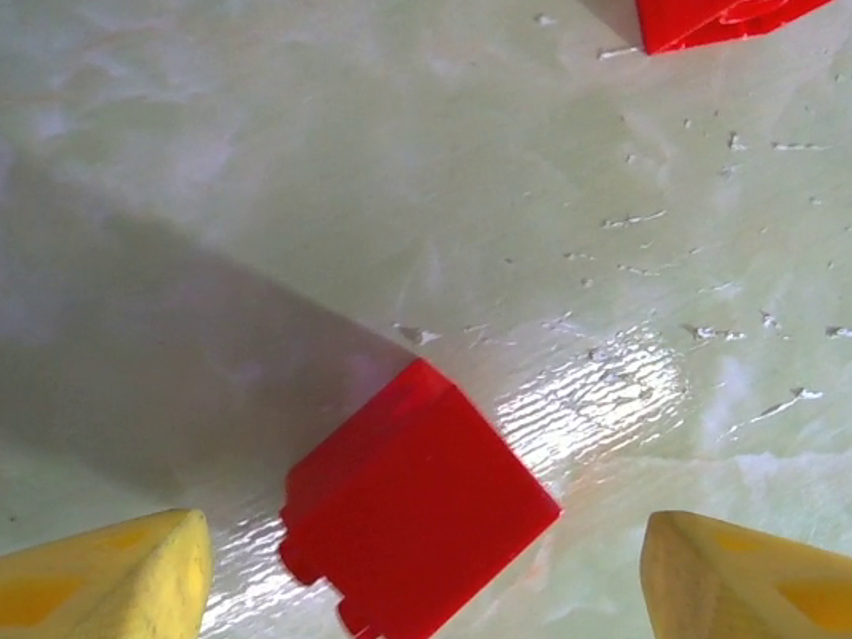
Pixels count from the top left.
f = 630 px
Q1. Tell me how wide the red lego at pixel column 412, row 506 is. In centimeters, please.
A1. The red lego at pixel column 412, row 506: about 3.7 cm.

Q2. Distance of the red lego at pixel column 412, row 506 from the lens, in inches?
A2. Around 4.2 in.

